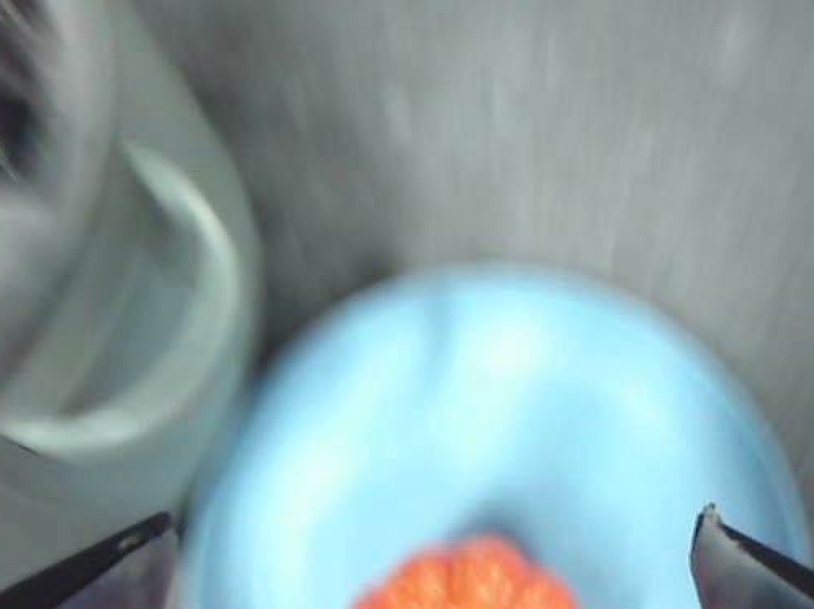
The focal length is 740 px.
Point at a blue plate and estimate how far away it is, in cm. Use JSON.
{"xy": [524, 401], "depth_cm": 28.0}
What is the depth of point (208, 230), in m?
0.173
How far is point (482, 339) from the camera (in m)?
0.282
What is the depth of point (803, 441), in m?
0.270
